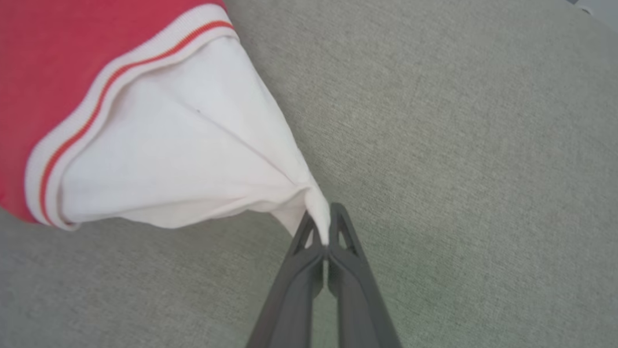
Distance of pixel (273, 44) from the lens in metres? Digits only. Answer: 0.187
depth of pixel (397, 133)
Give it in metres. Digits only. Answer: 0.183
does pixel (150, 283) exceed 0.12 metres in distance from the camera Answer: yes
